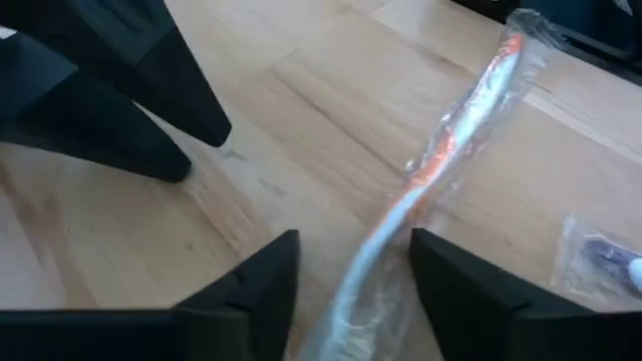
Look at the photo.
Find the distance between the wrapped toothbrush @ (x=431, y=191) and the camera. Somewhere near 0.111 meters.
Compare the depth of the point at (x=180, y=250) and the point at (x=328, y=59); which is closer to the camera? The point at (x=180, y=250) is closer.
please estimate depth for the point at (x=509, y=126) Estimated at 0.123 meters.
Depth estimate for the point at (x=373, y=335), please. It's roughly 0.091 meters from the lens.
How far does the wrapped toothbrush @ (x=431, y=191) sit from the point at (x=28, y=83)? Around 0.131 meters.
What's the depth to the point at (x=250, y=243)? The point at (x=250, y=243) sits about 0.104 meters away.
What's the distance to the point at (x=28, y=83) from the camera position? Maybe 0.097 meters.
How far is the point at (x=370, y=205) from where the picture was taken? Looks like 0.109 meters.
